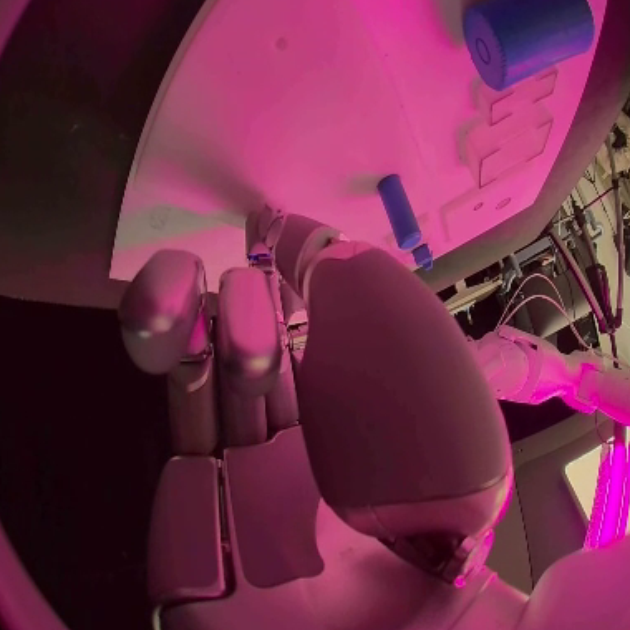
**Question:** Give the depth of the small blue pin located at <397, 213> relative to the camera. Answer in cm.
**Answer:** 11.9 centimetres.

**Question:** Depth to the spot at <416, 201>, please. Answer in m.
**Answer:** 0.175 metres.

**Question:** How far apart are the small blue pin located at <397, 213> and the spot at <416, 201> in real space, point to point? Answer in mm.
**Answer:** 78 millimetres.

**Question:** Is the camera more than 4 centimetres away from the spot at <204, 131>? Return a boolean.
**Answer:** True

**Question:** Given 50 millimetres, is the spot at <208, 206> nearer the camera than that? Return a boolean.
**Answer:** False

